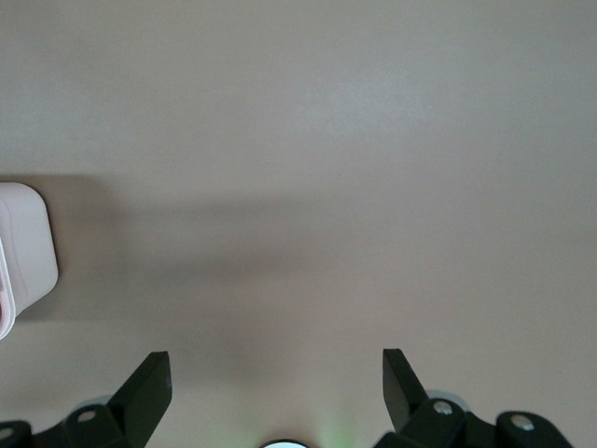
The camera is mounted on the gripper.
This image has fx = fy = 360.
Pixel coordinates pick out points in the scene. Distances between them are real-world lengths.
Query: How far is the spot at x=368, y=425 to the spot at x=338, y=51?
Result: 65.5 cm
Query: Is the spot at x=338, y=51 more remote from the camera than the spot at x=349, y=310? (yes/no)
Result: No
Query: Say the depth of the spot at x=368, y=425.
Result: 67.6 cm
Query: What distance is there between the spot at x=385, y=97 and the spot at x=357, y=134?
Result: 6.9 cm
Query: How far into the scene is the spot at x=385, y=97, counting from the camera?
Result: 54.9 cm
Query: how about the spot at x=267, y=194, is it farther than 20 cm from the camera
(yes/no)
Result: Yes
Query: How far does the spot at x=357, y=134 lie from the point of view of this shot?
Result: 56.2 cm
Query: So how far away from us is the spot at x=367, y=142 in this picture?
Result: 56.4 cm
